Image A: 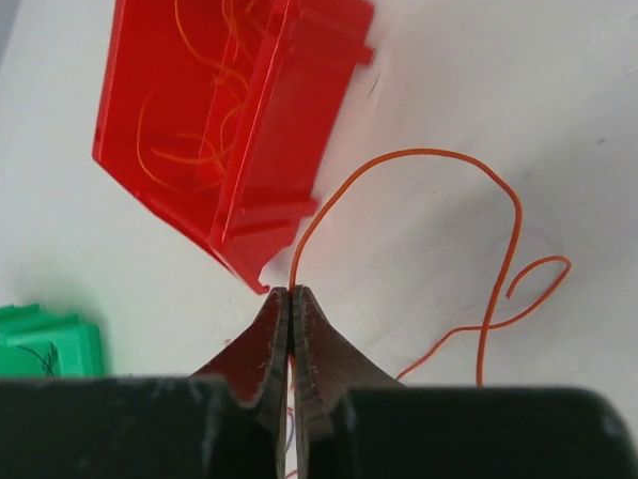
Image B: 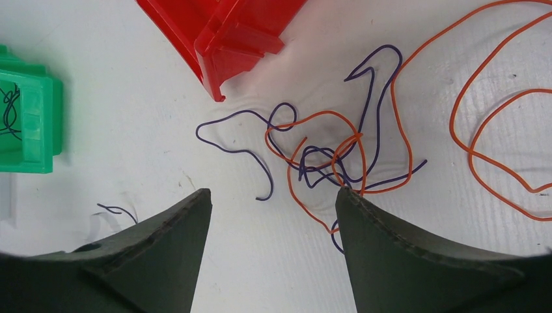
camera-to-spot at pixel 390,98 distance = 19 cm
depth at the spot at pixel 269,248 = 26 cm
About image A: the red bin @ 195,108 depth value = 30 cm
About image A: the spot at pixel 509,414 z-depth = 3 cm
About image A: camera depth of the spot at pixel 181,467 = 3 cm
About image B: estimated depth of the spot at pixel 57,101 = 34 cm
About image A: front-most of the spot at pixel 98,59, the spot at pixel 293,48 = The spot at pixel 293,48
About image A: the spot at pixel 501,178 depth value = 22 cm
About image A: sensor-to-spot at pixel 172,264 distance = 37 cm
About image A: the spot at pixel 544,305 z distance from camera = 22 cm
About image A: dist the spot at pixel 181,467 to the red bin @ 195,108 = 30 cm
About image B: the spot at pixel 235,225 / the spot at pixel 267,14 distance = 18 cm
